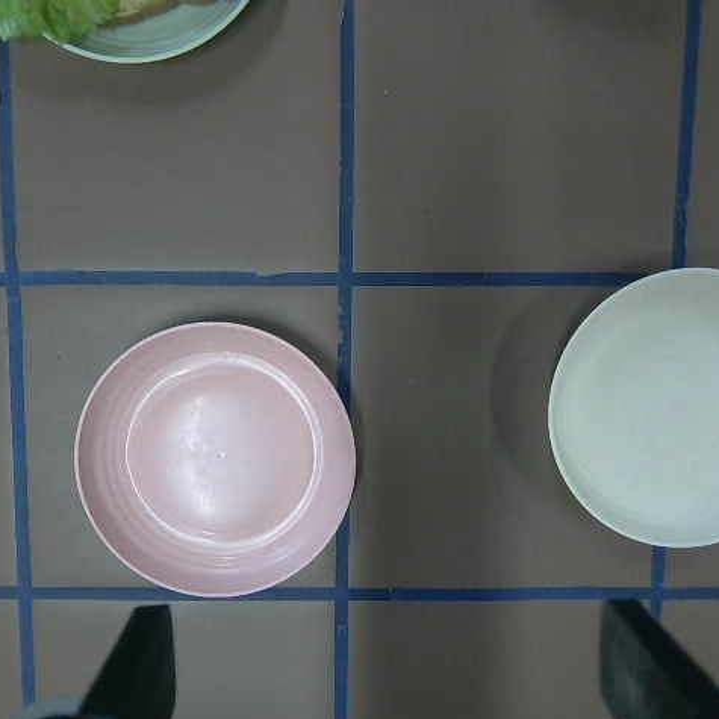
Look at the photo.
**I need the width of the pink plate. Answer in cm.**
20.4 cm.

